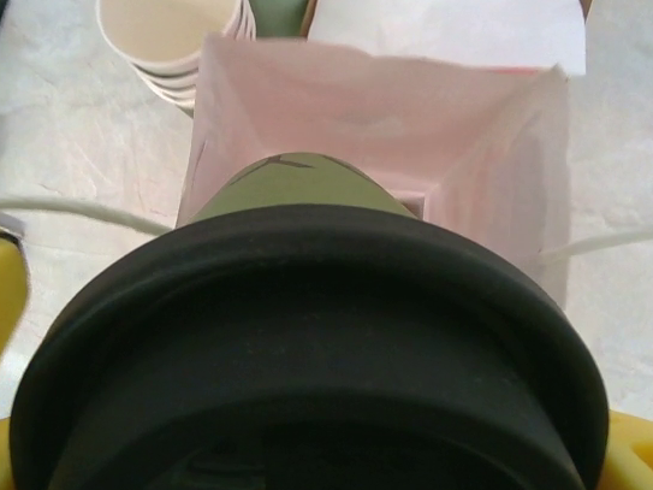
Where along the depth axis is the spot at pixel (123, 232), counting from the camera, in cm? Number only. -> 41.6
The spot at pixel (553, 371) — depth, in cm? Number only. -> 6.4
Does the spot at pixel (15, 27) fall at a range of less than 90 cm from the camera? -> yes
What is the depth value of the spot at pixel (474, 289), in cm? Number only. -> 5.8
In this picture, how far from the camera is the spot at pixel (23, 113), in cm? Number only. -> 43.3
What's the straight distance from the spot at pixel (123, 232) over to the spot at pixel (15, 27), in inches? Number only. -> 9.4
